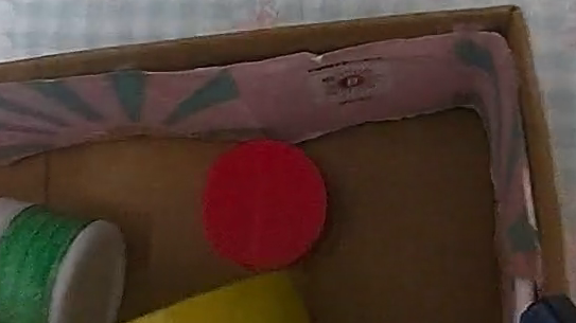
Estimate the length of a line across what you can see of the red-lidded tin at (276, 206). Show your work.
True span ≈ 5.0 cm
Opposite edges: (202, 206), (328, 206)
Span in pixels = 328 − 202 = 126 px
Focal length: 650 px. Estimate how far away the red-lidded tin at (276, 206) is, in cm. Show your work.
Distance = focal length × true span / span in pixels = 650 × 5.0 / 126 = 25.8 cm
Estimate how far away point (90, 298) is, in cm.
25.4
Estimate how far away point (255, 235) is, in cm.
25.0
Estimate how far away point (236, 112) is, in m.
0.26
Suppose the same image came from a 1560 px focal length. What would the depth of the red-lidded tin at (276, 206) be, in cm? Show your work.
Distance = focal length × true span / span in pixels = 1560 × 5.0 / 126 = 61.9 cm
